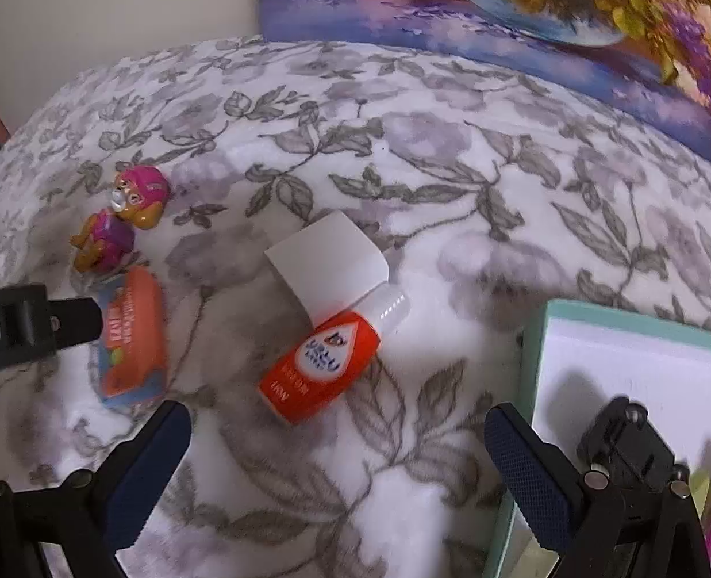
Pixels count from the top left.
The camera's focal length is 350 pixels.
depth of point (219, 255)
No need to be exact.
Close to 19 centimeters.
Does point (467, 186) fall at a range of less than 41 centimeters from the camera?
yep
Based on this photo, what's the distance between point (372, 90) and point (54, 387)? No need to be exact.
They're about 32 centimeters apart.
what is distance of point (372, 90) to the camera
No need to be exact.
I'd estimate 26 centimeters.
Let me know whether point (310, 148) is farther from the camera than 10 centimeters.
yep
